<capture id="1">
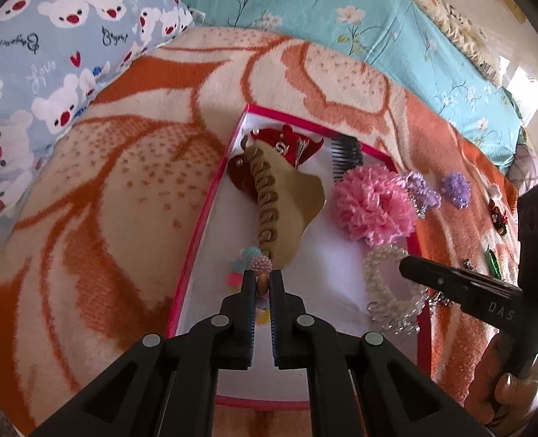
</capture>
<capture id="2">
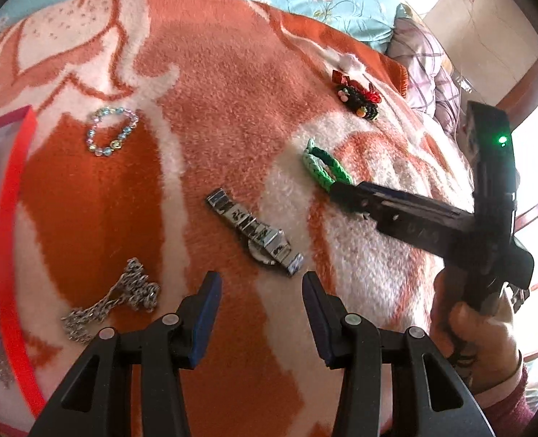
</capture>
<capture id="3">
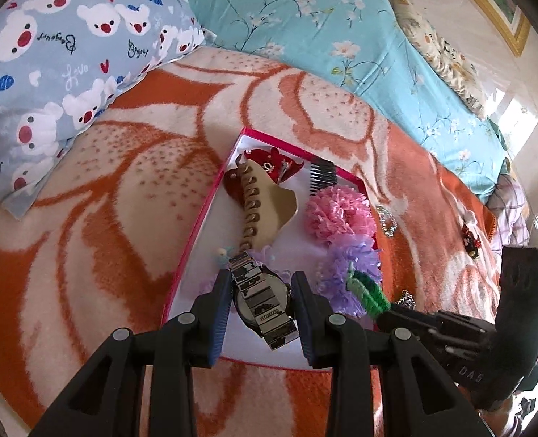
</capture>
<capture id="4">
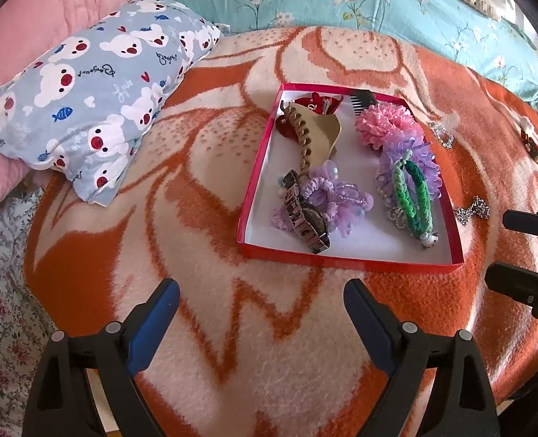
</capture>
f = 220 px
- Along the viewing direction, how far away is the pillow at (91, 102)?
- 204 millimeters
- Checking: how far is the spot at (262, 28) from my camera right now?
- 431 millimeters
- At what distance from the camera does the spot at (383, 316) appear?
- 76 millimeters
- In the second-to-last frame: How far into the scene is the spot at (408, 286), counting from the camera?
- 301 millimeters
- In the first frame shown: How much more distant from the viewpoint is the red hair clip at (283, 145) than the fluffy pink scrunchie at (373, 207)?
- 53 millimeters
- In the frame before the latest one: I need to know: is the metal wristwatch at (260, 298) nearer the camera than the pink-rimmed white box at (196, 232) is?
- yep
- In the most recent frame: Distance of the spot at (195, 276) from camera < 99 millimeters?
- nope
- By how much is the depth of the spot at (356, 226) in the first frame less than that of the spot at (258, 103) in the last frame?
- 149 millimeters
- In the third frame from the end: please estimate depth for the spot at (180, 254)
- 146 millimeters
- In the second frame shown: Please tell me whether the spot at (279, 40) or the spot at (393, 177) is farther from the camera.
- the spot at (279, 40)
